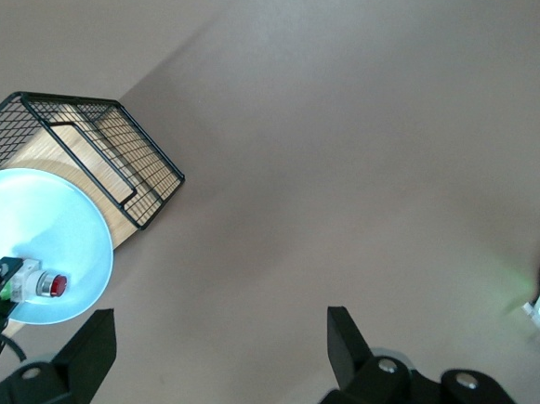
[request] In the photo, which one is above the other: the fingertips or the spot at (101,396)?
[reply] The fingertips appear above the spot at (101,396) in the photo.
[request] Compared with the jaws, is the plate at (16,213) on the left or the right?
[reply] The plate at (16,213)? left.
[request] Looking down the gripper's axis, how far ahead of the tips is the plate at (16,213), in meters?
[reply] About 0.237 meters along the axis.
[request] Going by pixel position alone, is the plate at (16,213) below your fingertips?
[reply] No.
